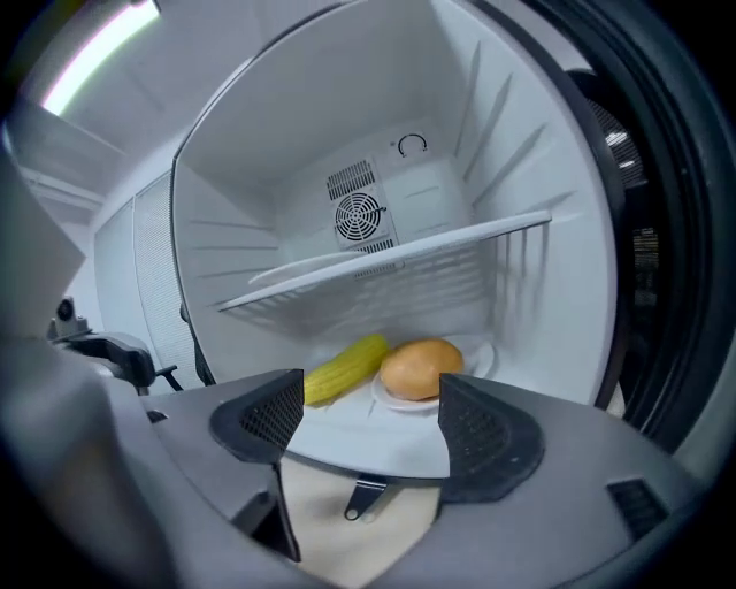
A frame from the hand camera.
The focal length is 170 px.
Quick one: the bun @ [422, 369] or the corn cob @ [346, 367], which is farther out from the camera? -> The corn cob is further.
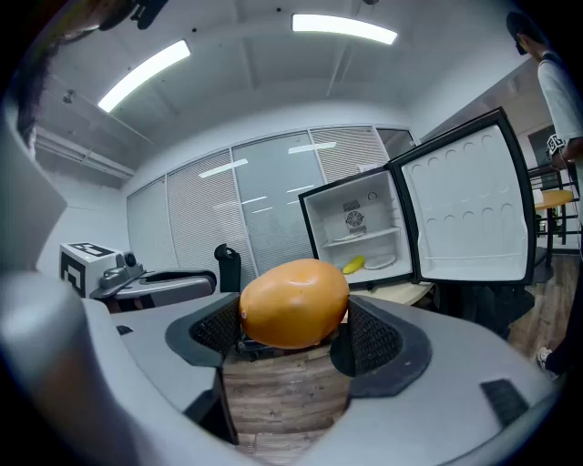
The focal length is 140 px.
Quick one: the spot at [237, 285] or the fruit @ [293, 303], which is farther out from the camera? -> The spot at [237, 285] is further.
